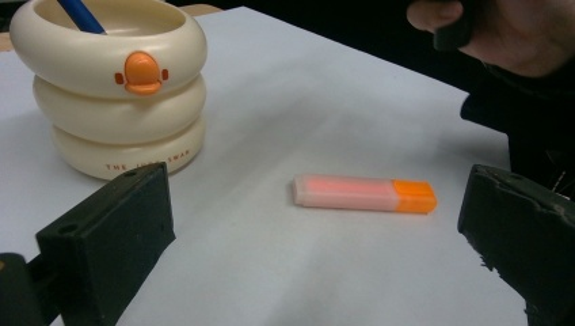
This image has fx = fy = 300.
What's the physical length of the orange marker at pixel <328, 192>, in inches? 4.5 inches
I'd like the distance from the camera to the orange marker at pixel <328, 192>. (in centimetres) 21.9 centimetres
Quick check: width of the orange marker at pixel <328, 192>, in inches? 0.9 inches
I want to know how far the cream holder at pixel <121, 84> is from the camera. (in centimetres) 15.2 centimetres
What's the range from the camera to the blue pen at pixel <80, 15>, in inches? 6.9 inches
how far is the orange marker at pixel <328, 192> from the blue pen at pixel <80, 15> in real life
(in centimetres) 19.4 centimetres
